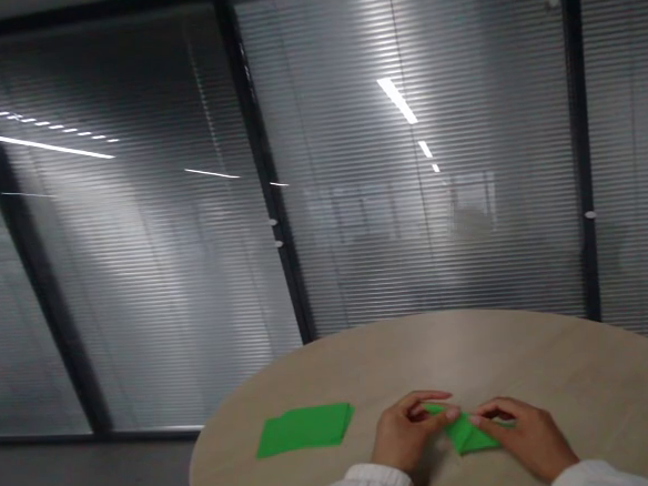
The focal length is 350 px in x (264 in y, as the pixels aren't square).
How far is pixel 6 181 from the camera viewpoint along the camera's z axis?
1820mm

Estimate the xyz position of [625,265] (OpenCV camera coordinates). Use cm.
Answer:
(103.1, 9.3, 99.9)

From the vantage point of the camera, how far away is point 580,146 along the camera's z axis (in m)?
0.993

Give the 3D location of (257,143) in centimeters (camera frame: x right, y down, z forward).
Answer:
(-20.7, -45.8, 138.7)

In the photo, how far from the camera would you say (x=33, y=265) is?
1.913m

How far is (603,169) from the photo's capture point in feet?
3.312

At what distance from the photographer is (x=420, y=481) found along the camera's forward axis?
0.370m

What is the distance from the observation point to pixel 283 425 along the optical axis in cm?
56.1

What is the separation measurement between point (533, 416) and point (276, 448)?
0.364m

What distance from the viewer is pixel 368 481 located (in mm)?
318

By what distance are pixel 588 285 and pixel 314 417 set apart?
1068 mm

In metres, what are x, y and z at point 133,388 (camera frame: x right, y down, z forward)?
(-0.977, 1.041, 2.199)

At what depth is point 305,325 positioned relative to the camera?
1.474 m

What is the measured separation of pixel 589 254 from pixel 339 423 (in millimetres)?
1067

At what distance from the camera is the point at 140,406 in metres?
2.240
